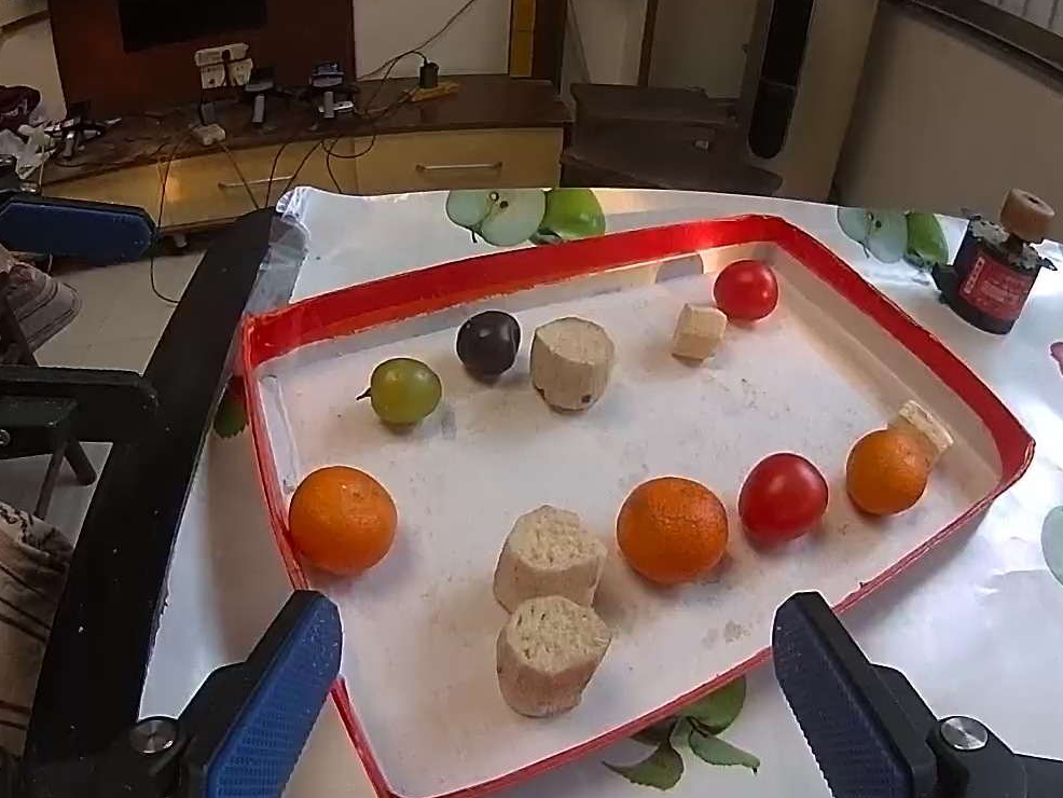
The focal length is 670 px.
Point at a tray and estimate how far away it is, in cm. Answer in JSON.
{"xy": [826, 372], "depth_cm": 30.6}
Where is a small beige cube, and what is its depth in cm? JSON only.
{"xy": [550, 552], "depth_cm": 18.9}
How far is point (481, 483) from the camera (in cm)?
24.2
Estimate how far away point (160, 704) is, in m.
0.165
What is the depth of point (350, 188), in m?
1.671
